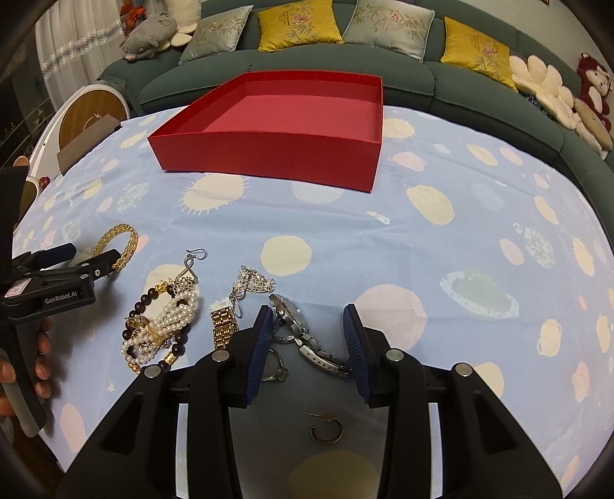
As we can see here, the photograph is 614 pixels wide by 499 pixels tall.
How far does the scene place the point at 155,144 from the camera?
0.201 m

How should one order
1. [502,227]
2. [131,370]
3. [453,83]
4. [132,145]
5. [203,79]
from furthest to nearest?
[203,79] > [453,83] > [132,145] > [502,227] > [131,370]

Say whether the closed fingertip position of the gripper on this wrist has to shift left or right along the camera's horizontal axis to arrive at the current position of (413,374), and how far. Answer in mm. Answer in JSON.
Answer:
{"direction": "right", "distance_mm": 33}

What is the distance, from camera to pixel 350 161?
173 millimetres

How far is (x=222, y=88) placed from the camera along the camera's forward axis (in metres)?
0.287

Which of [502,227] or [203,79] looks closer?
[502,227]

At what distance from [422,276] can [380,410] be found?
0.295 ft

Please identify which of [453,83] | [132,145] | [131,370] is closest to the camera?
[131,370]

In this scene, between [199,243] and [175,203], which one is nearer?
[199,243]

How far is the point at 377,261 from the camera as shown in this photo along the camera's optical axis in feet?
0.506

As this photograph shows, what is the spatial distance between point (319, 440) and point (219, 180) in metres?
0.225

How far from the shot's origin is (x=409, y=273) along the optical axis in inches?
5.80

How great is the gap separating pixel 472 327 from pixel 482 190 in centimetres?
15.7

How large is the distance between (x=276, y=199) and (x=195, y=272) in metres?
0.088

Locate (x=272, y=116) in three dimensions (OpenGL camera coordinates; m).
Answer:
(-0.050, 0.189, -0.296)

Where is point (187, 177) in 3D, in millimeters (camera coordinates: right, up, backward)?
(-129, 77, -223)

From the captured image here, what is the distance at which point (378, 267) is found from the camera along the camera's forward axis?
15.1cm

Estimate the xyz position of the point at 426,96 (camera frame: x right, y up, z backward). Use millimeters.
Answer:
(426, 545, -638)

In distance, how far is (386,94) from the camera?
674 mm

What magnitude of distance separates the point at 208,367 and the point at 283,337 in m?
0.066

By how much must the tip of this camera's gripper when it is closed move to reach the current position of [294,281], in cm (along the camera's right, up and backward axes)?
(-0.9, 1.6, -2.0)

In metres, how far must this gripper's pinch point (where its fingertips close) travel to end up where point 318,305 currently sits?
0.011

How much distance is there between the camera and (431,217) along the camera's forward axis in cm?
17.5

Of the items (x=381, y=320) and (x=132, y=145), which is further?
(x=132, y=145)

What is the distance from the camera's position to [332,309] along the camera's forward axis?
0.137 m

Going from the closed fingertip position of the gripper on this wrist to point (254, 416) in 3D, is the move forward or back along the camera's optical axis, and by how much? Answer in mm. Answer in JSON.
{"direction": "back", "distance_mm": 27}

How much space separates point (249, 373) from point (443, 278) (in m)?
0.137
